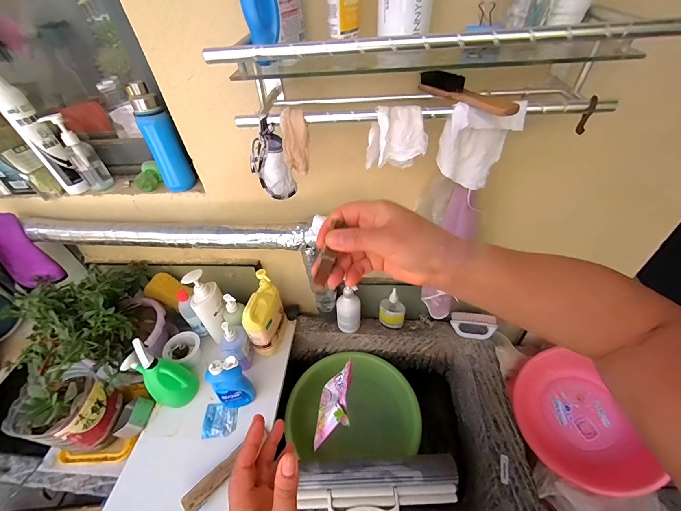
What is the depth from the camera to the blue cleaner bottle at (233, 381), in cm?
77.4
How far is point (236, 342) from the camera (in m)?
0.829
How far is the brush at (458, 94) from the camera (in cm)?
47.1
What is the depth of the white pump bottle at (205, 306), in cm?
90.0
